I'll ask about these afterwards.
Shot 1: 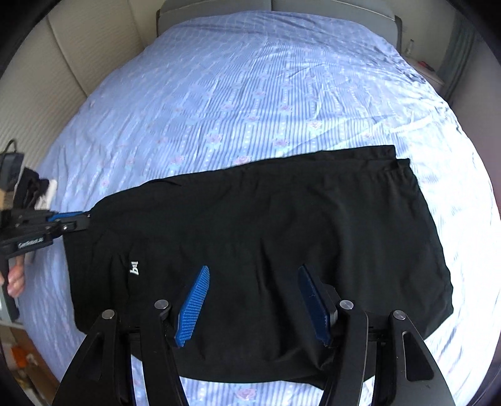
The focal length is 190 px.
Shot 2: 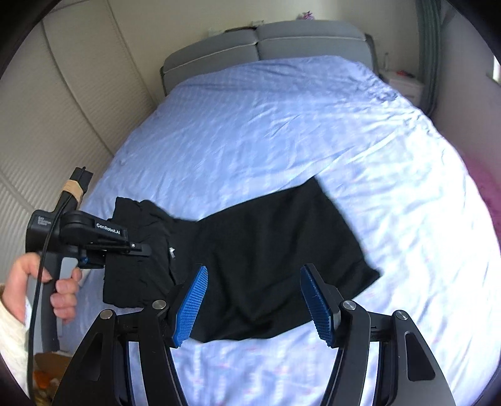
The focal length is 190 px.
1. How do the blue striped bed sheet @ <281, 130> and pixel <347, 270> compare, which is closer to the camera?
For the blue striped bed sheet @ <281, 130> versus pixel <347, 270>, closer to the camera is pixel <347, 270>.
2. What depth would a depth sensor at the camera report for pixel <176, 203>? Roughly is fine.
The camera sees pixel <176, 203> at a depth of 0.51 m.
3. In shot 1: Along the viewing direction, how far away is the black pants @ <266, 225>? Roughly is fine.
Seen from the camera, the black pants @ <266, 225> lies at a depth of 0.22 m.
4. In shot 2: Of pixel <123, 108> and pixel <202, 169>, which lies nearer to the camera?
Of pixel <123, 108> and pixel <202, 169>, the shallower in depth is pixel <202, 169>.
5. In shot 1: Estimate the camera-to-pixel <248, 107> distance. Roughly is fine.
From where the picture was taken, pixel <248, 107> is about 0.32 m away.
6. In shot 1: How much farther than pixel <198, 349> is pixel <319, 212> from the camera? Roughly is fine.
How much farther pixel <319, 212> is than pixel <198, 349> from the camera: 0.06 m.
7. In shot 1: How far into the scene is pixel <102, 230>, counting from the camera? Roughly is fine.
Measured from the camera, pixel <102, 230> is 0.22 m away.
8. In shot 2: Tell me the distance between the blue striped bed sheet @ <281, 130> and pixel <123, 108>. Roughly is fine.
Pixel <123, 108> lies at a distance from the blue striped bed sheet @ <281, 130> of about 1.93 m.
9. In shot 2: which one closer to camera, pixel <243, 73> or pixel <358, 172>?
Pixel <243, 73> and pixel <358, 172> differ in depth, and the closer of them is pixel <358, 172>.
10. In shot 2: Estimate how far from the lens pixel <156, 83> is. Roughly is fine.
The depth of pixel <156, 83> is 1.68 m.
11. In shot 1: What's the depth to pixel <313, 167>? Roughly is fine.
In camera coordinates, pixel <313, 167> has a depth of 0.25 m.
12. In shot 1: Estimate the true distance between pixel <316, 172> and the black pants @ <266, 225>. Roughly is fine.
Straight-line distance, pixel <316, 172> to the black pants @ <266, 225>: 0.10 m.
